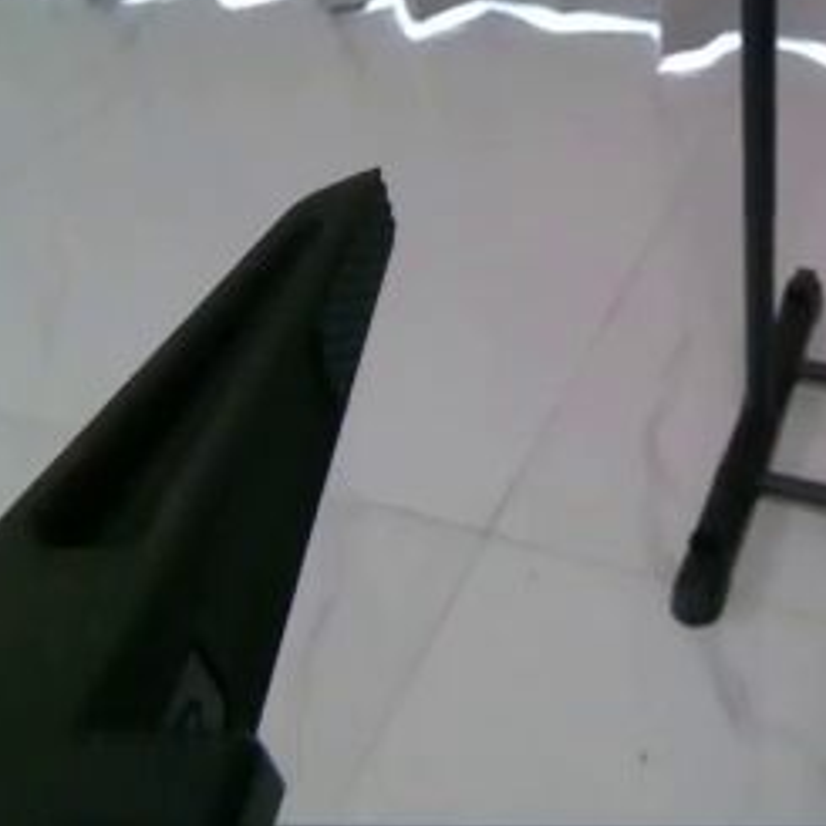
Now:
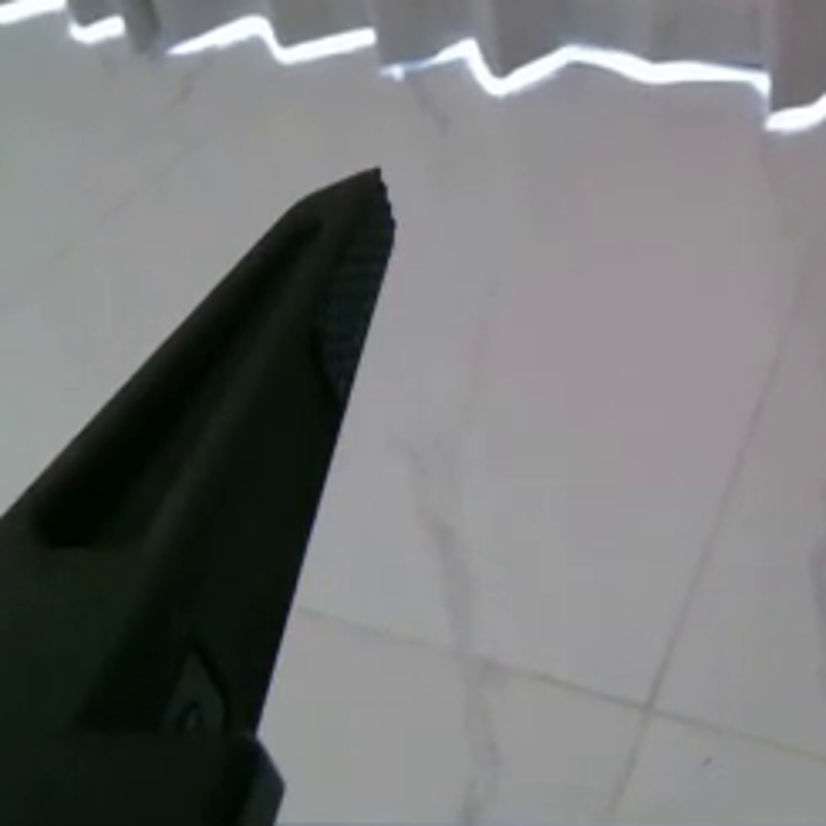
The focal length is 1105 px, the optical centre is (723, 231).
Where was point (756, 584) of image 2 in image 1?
[596, 439]
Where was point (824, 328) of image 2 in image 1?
[686, 237]
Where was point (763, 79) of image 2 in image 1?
[656, 28]
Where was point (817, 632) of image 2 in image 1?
[644, 476]
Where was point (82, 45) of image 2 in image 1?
out of view
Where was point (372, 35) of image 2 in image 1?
out of view
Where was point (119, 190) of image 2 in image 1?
[61, 122]
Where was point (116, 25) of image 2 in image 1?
out of view
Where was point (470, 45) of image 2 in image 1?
out of view
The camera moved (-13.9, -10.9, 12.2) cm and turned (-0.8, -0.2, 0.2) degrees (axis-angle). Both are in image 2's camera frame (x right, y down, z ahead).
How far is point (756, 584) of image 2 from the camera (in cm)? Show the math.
Match in image 1: (596, 439)
Lens distortion: small
With the camera's turn undone = (596, 439) rotated by (0.8, 0.2, -0.2) degrees = (601, 423)
Disparity in y = 423 - 584 = -161 px
Pixels from centre = 423 - 231 = 192 px
Depth = (focal length * move down - pixels from centre * move ahead) / disparity = (1105 * (-10.9) - 192 * 12.2) / (-161) = (-12044.5 - 2342.4) / (-161) = -14386.9 / (-161) = 89.4 cm
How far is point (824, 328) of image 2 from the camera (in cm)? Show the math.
Match in image 1: (686, 237)
Lens distortion: small
With the camera's turn undone = (686, 237) rotated by (0.8, 0.2, -0.2) degrees = (690, 222)
Disparity in x = 690 - 824 = -134 px
Pixels from centre = 690 - 723 = -33 px
Depth = (focal length * move right - pixels from centre * move ahead) / disparity = (1105 * (-13.9) - (-33) * 12.2) / (-134) = (-15359.5 - (-402.6)) / (-134) = -14956.9 / (-134) = 111.6 cm
